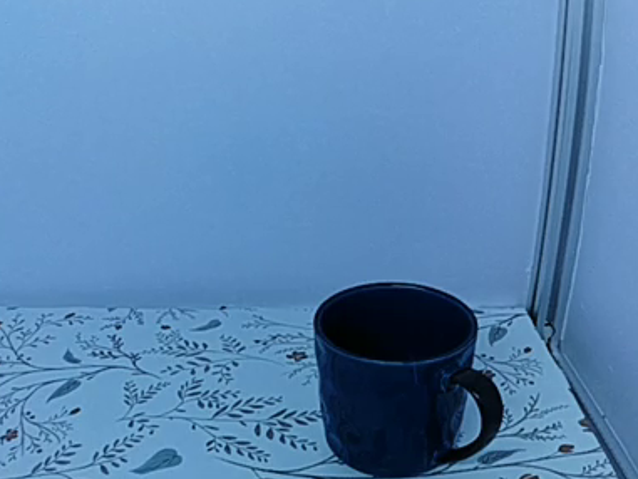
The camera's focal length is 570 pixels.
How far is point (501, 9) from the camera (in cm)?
42.9
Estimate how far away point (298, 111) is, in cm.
45.2
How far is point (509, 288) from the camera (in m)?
0.535
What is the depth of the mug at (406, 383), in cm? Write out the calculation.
Real size ≈ 11.3 cm
Endpoints: (387, 284), (424, 471)
Apparent size = √((424 - 387)² + (471 - 284)²) = 191 px
Depth = focal length × real size / apparent size = 570 × 11.3 / 191 = 33.7 cm
